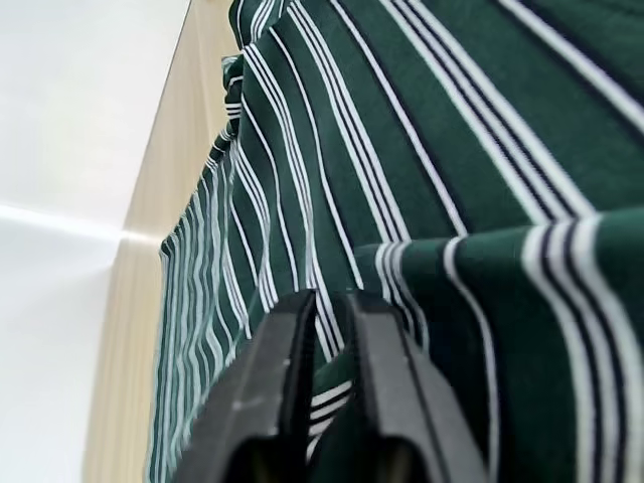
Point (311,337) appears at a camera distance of 7.2 centimeters.
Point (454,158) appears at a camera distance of 8.2 centimeters.
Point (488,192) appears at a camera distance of 7.6 centimeters.
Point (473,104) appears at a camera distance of 8.8 centimeters.
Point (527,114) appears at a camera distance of 8.6 centimeters.
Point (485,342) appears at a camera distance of 6.8 centimeters.
